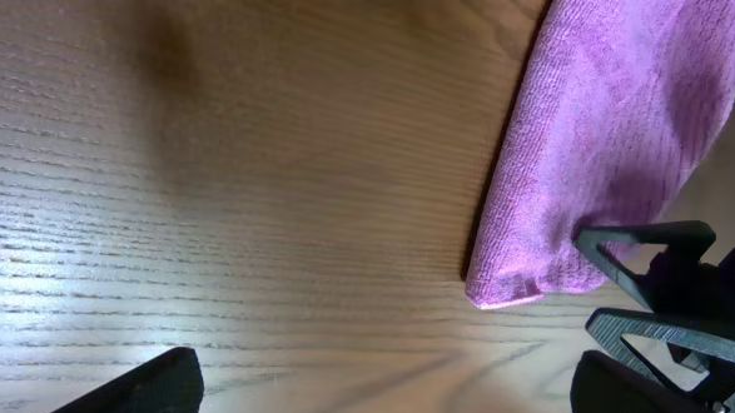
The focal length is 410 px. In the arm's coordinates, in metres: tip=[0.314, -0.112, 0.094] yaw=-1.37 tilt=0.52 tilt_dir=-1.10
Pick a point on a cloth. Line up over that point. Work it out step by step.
Cloth: at (625, 99)
Spot straight below the gripper: (269, 235)
Offset right in the image ≈ 0.228 m
Offset up in the image ≈ 0.059 m
Image right, in the arm's axes = (cos(yaw), sin(yaw)) = (cos(-1.37), sin(-1.37)) = (0.199, -0.980)
Image up, in the arm's axes = (-sin(yaw), cos(yaw)) = (0.980, 0.199)
Move = offset right × image right + offset up × image up = 0.228 × (0.199, -0.980) + 0.059 × (0.980, 0.199) = (0.103, -0.212) m
Target = tip + move = (0.314, -0.112) + (0.103, -0.212) = (0.417, -0.324) m
Length of the move = √(0.103² + (-0.212)²) = 0.236 m
Lined up before the move (within 0.02 m)? 0.236 ≥ 0.02, so no
